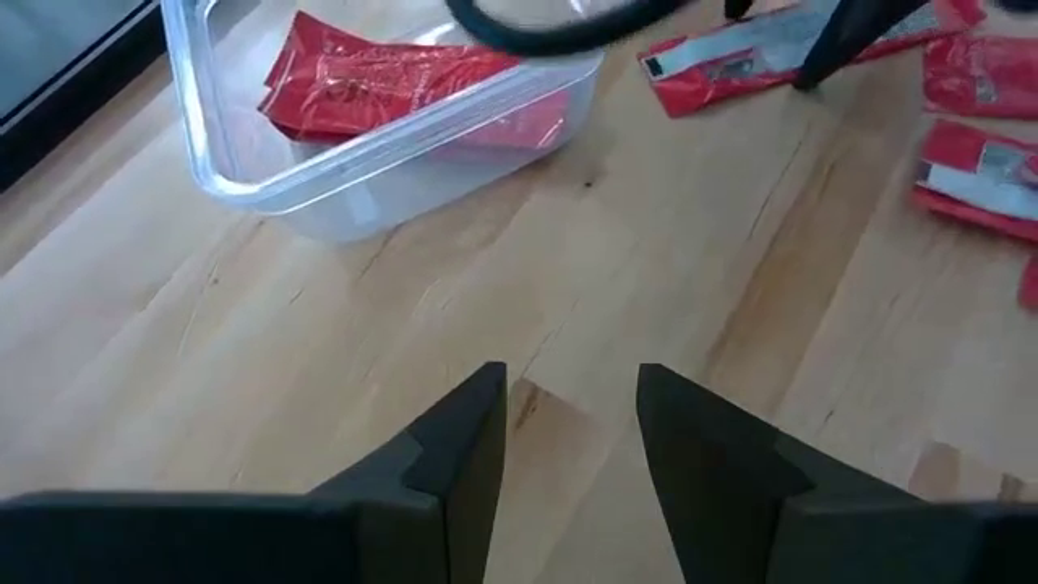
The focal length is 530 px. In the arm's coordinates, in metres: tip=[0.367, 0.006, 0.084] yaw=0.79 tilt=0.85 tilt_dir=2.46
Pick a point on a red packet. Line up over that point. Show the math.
Red packet: pixel (978, 67)
Spot straight below the gripper: (583, 469)
Offset right in the picture ≈ 0.190 m
Offset up in the picture ≈ 0.169 m
Picture right, in the arm's axes = (cos(yaw), sin(yaw)) = (cos(0.79), sin(0.79)) = (0.704, 0.710)
Picture up, in the arm's axes = (-sin(yaw), cos(yaw)) = (-0.710, 0.704)
Move = offset right * picture right + offset up * picture up = 0.190 * (0.704, 0.710) + 0.169 * (-0.710, 0.704) = (0.014, 0.254) m
New position = tip + move = (0.367, 0.006) + (0.014, 0.254) = (0.381, 0.260) m
Distance to move = sqrt(0.014^2 + 0.254^2) = 0.254 m
Lined up already (within 0.02 m)? 0.254 >= 0.02, so no
